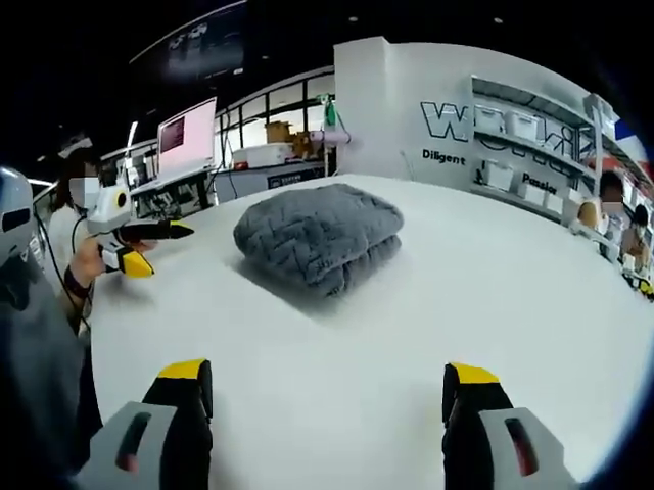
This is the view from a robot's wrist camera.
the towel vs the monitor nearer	the towel
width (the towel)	167 mm
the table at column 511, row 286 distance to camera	205 mm
